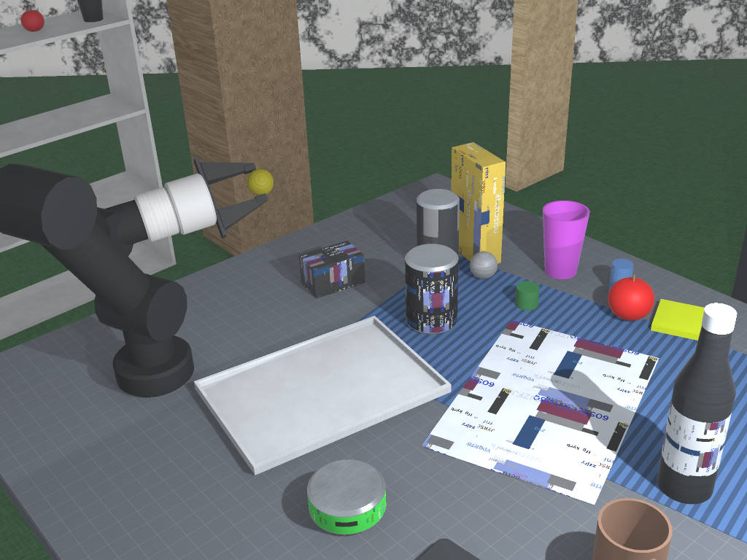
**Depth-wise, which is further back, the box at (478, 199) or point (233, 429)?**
box at (478, 199)

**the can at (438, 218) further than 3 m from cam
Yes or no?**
no

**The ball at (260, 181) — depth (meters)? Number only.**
1.3

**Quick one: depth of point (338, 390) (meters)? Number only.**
1.1

